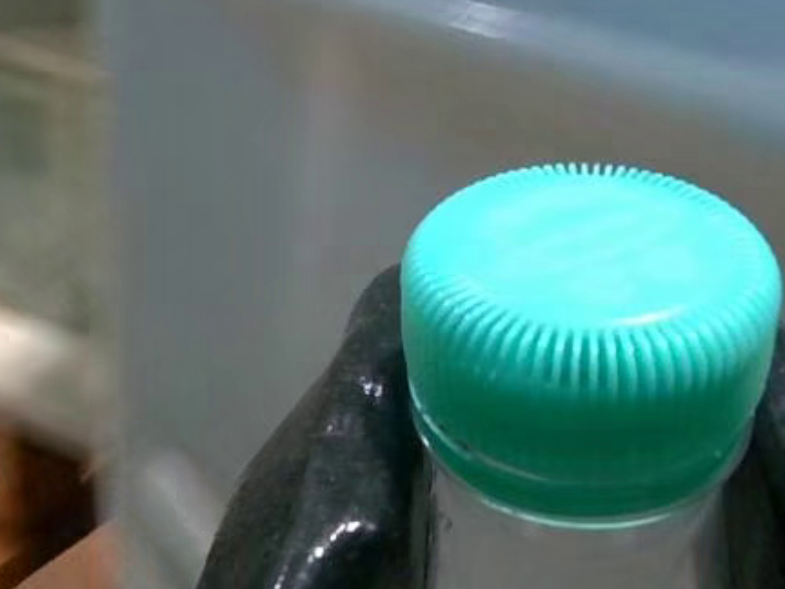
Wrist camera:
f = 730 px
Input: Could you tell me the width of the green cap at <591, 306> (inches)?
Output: 1.3 in
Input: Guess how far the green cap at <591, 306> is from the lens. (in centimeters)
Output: 5.9 cm
